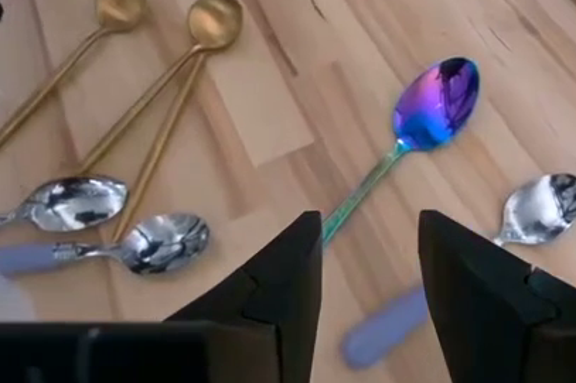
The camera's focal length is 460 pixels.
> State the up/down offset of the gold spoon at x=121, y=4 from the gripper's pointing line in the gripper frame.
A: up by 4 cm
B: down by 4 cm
A
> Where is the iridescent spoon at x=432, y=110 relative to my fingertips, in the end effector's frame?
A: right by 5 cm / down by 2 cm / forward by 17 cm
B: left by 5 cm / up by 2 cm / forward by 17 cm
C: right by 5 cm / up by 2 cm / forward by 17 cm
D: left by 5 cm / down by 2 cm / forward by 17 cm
A
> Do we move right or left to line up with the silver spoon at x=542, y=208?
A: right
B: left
A
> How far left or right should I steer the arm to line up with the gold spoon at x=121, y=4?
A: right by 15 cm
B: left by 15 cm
B
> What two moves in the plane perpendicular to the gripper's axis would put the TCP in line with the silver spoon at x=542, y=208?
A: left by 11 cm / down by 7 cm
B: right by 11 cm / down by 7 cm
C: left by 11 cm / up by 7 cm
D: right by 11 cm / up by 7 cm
B
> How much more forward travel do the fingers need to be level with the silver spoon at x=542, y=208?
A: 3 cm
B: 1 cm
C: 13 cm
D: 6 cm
C
